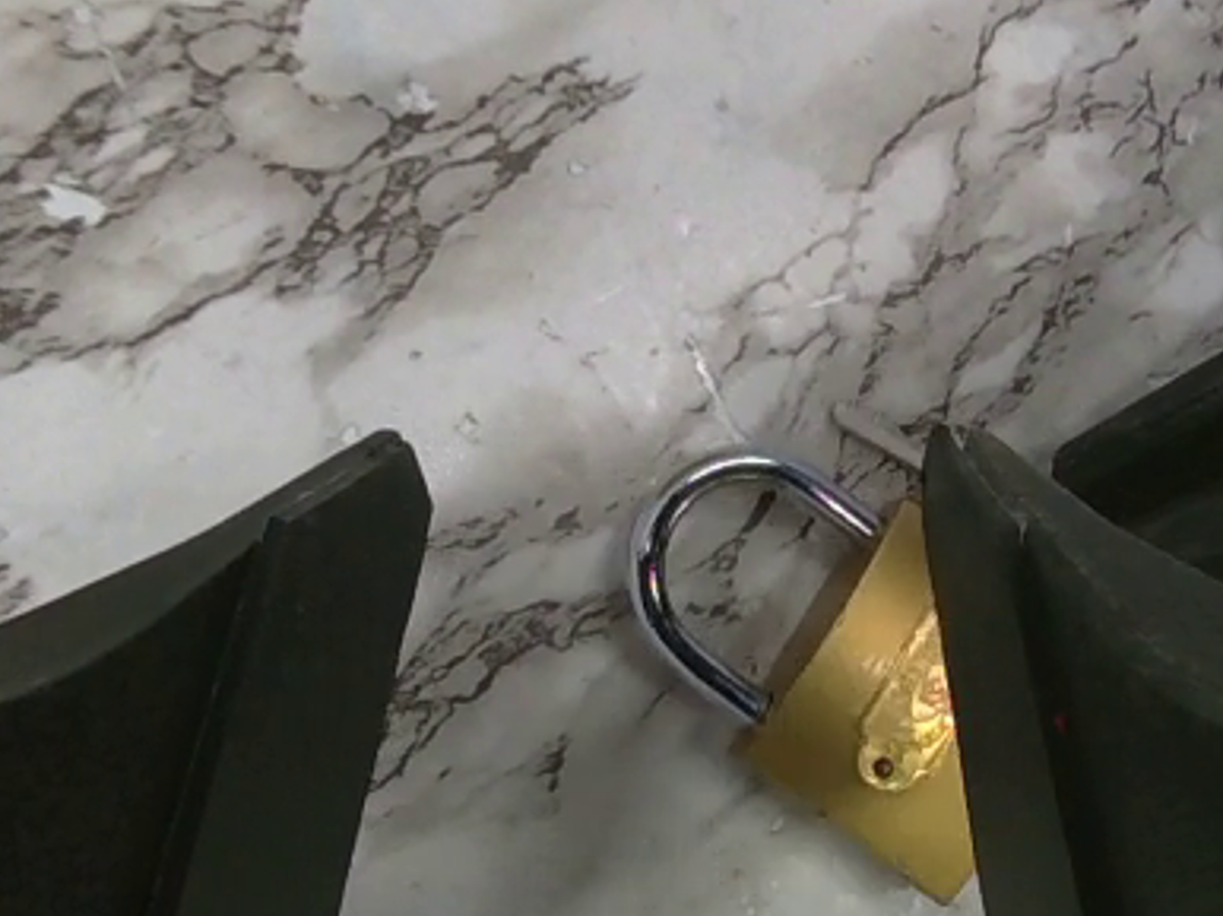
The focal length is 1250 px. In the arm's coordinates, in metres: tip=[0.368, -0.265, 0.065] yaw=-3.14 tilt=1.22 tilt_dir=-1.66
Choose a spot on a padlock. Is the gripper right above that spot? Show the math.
Padlock: at (857, 736)
Spot straight below the gripper: (597, 525)
Gap right in the image: about 0.037 m
Gap up in the image: about -0.032 m
Image right, in the arm's axes = (cos(yaw), sin(yaw)) = (cos(-3.14), sin(-3.14)) = (-1.000, -0.002)
Image up, in the arm's axes = (-sin(yaw), cos(yaw)) = (0.002, -1.000)
Move = gap right * image right + gap up * image up = 0.037 * (-1.000, -0.002) + (-0.032) * (0.002, -1.000) = (-0.037, 0.032) m
New position = tip + move = (0.368, -0.265) + (-0.037, 0.032) = (0.331, -0.233) m
Distance to move = sqrt((-0.037)^2 + 0.032^2) = 0.049 m
Lined up (within 0.02 m)? 0.049 >= 0.02, so no
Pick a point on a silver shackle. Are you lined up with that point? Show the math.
Silver shackle: at (742, 467)
Spot straight below the gripper: (597, 525)
Gap right in the image: about 0.024 m
Gap up in the image: about 0.010 m
Image right, in the arm's axes = (cos(yaw), sin(yaw)) = (cos(-3.14), sin(-3.14)) = (-1.000, -0.002)
Image up, in the arm's axes = (-sin(yaw), cos(yaw)) = (0.002, -1.000)
Move = gap right * image right + gap up * image up = 0.024 * (-1.000, -0.002) + 0.010 * (0.002, -1.000) = (-0.024, -0.010) m
New position = tip + move = (0.368, -0.265) + (-0.024, -0.010) = (0.344, -0.275) m
Distance to move = sqrt((-0.024)^2 + (-0.010)^2) = 0.026 m
Lined up (within 0.02 m)? 0.026 >= 0.02, so no
